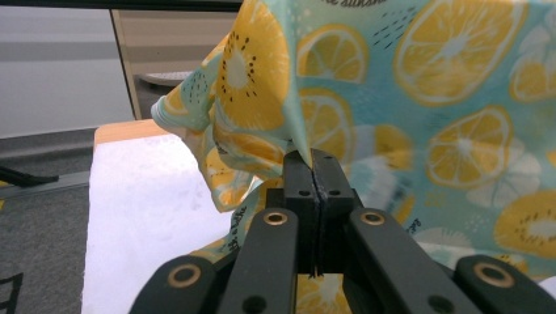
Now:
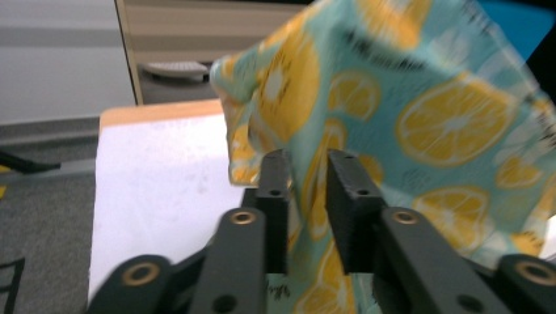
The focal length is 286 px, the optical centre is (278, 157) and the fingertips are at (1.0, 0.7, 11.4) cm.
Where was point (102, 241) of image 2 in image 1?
[96, 262]
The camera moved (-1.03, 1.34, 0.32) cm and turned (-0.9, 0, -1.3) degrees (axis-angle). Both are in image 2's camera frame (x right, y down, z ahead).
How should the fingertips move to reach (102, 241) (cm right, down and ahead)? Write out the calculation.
Match in image 1: (96, 262)
Lens distortion: small
With the camera's turn undone = (96, 262) rotated by (0.9, 0, 1.3) degrees = (95, 253)
Disparity in y = 253 − 241 = 12 px
Pixels from centre = 253 − 157 = 96 px
Depth = (focal length × move down − pixels from centre × move ahead) / disparity = (286 × 1.34 − 96 × 0.32) / 12 = (383.24 − 30.72) / 12 = 352.52 / 12 = 29.4 cm
Right of the camera ≈ -18.3 cm
Down from the camera ≈ 8.8 cm
Offset = (right, down, depth) − fingertips = (-18.3, 8.8, 29.4) − (1.0, 0.7, 11.4) = (-19.3, 8.1, 18.0) cm
Between the fingers? no
